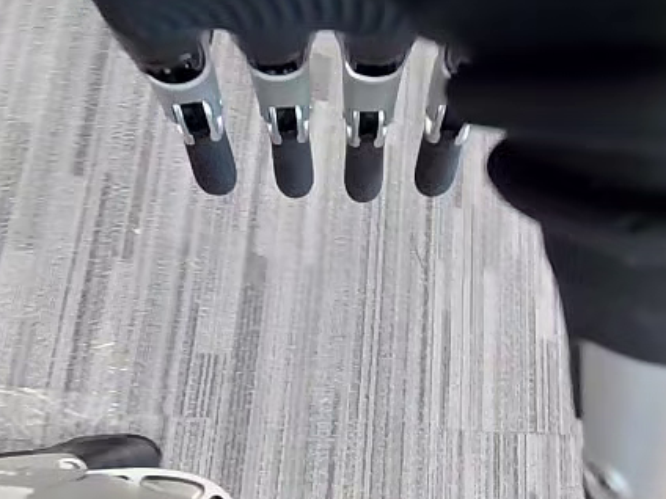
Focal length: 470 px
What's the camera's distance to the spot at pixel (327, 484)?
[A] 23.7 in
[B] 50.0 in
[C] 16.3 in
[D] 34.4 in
A
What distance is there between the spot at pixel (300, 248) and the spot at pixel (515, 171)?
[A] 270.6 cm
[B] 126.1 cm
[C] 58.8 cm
C
